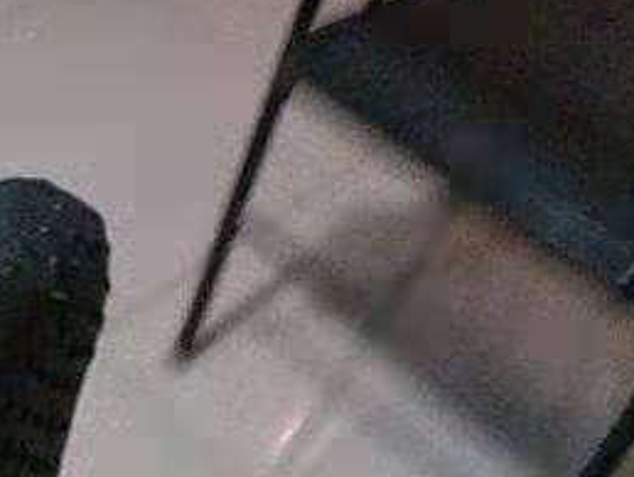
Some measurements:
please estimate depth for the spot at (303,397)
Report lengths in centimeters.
93.6
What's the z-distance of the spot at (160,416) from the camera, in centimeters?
90.7
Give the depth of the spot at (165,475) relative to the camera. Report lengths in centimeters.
86.9
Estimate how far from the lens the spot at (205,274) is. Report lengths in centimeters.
91.2
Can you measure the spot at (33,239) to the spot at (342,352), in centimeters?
89.7
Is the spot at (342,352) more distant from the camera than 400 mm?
yep
